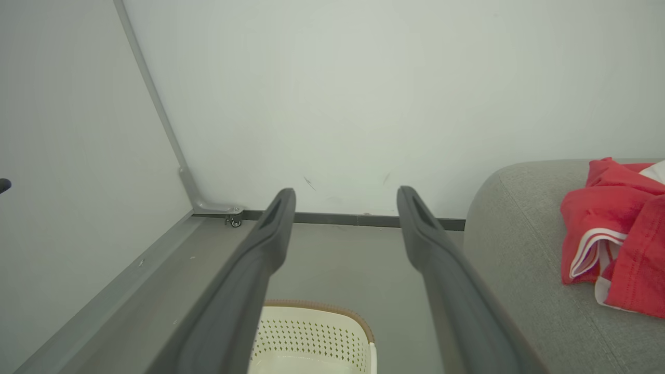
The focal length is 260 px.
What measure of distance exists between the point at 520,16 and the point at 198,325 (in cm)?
77.8

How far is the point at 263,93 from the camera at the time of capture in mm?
782

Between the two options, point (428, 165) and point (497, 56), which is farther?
point (428, 165)

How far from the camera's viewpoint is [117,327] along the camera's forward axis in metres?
0.719

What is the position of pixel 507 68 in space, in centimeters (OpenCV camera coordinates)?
(41.1, -32.5, 59.1)

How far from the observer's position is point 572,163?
1.501ft

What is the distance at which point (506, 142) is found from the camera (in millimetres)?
685

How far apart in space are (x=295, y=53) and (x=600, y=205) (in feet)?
2.336

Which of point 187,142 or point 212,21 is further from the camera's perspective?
point 187,142

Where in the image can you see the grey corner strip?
(156, 104)

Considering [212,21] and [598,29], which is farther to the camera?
[212,21]

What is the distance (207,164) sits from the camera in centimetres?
99.4

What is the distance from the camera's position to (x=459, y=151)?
73.1 centimetres

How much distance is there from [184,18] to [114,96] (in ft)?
1.031

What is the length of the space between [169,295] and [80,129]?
0.532 meters

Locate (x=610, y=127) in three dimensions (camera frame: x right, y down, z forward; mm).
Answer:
(680, -197, 598)

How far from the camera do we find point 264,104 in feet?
2.627

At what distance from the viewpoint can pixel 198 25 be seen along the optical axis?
0.718 meters
